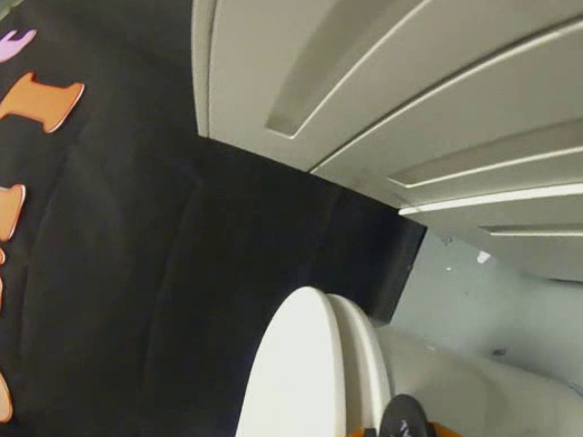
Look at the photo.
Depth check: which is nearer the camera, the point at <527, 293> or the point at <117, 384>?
the point at <527, 293>
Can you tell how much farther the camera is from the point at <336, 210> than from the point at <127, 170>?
14.7 centimeters
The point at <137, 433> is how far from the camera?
105.1 centimeters
